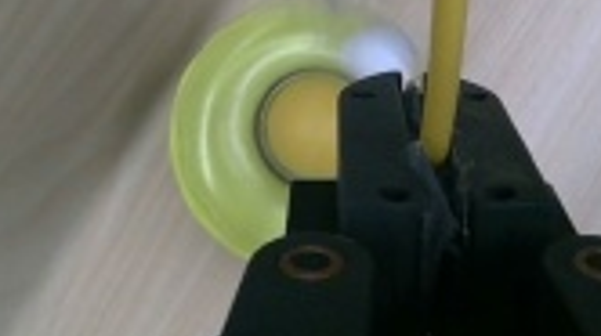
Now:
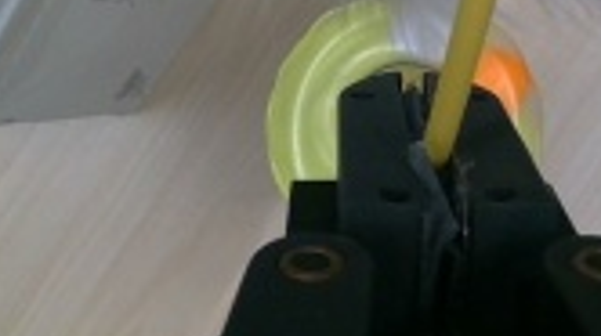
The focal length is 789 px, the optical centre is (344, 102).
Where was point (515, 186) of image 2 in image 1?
on the gripper
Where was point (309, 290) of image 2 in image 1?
on the gripper
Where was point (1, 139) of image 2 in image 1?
out of view
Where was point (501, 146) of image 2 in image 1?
on the gripper
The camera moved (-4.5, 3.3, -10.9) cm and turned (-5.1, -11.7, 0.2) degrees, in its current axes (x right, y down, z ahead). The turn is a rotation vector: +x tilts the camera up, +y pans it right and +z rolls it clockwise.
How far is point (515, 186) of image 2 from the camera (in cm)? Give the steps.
Match in image 1: it moves with the camera, so can't triangulate
Depth ≈ 9.0 cm
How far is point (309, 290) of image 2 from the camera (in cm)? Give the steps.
Match in image 1: it moves with the camera, so can't triangulate
Depth ≈ 7.1 cm
